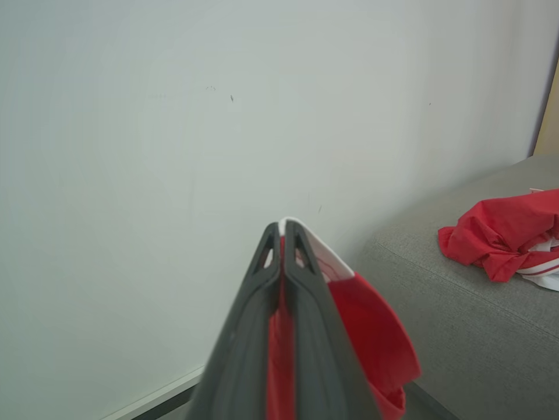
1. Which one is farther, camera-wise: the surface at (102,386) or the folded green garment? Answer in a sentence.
There isn't a folded green garment in this view.
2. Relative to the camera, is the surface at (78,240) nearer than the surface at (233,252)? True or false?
true
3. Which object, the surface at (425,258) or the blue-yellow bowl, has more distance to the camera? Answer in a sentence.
I can't tell, because I don't see any blue-yellow bowl.
